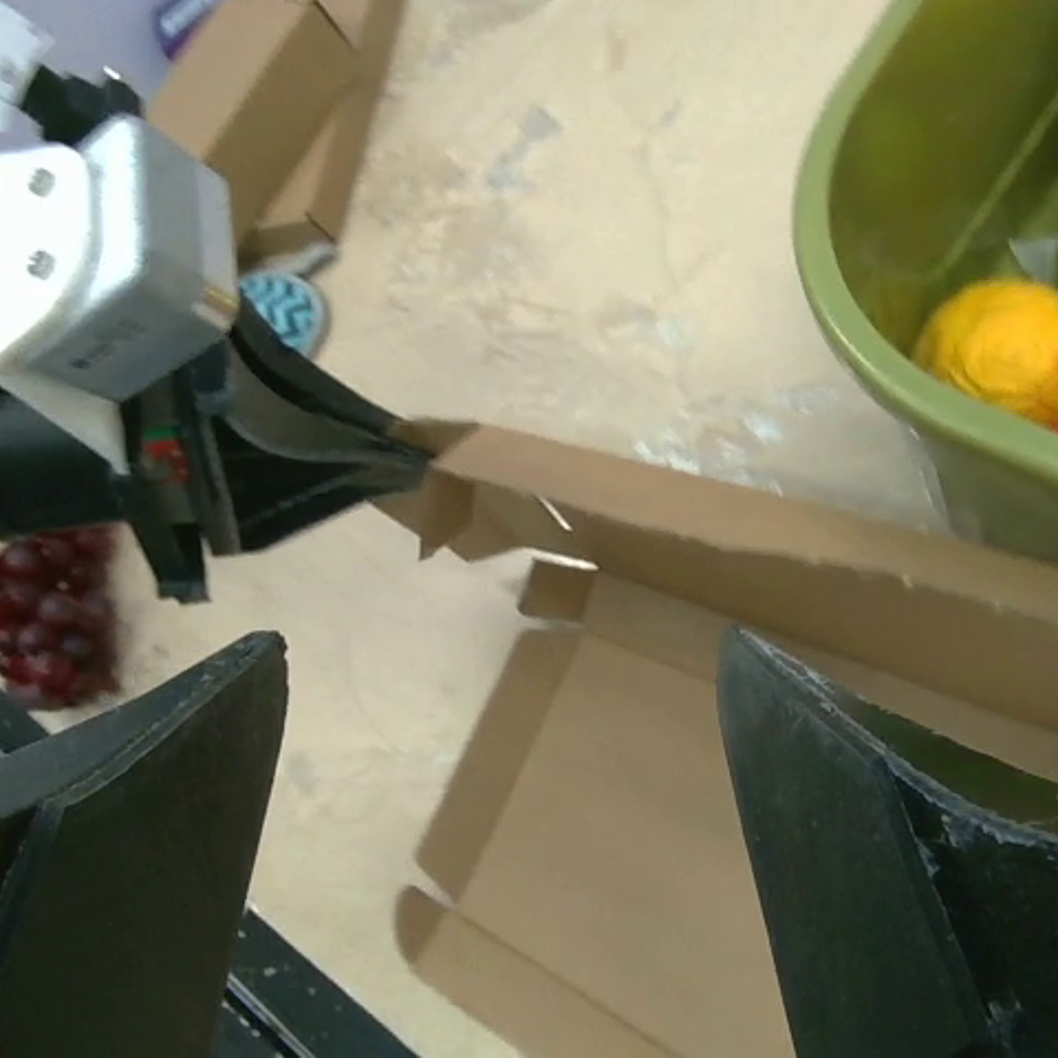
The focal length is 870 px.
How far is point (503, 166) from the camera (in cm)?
50.5
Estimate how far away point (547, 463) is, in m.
0.256
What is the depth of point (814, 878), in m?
0.101
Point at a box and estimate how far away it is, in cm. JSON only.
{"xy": [263, 71], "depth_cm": 50.6}
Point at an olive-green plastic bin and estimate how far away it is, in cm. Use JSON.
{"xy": [944, 148], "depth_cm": 26.1}
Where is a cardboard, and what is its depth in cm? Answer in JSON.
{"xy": [587, 913], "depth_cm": 35.4}
